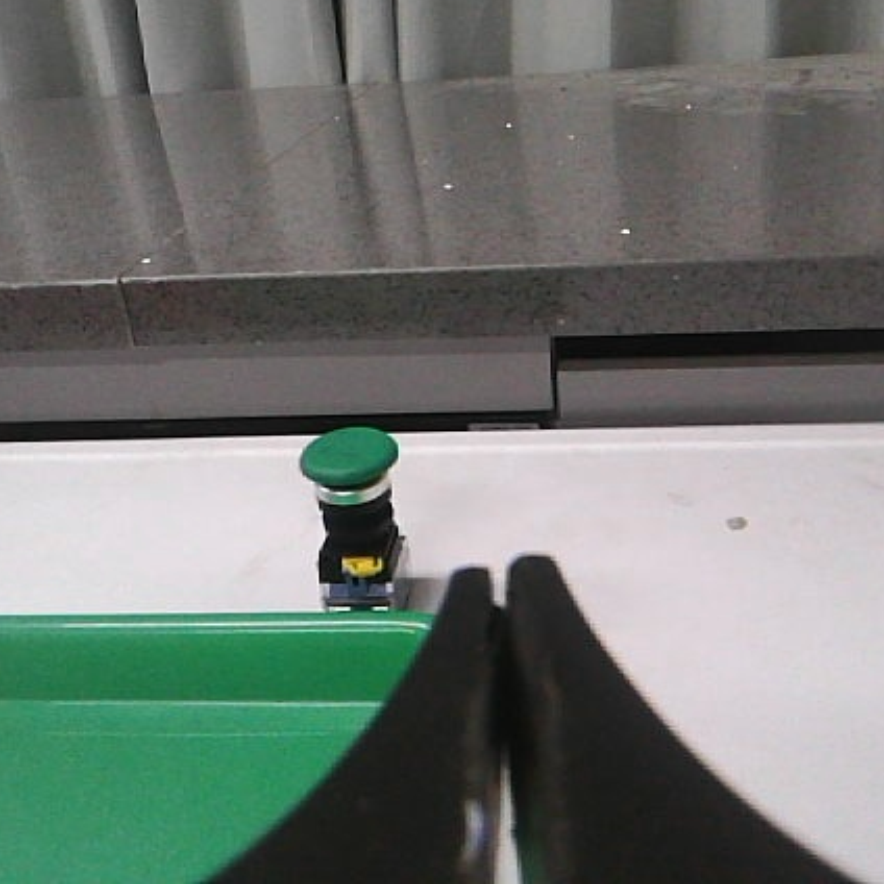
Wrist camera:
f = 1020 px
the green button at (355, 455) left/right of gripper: left
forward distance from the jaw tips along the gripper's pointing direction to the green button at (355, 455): 260 millimeters
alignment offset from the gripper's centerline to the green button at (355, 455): 58 millimeters left; 103 millimeters down
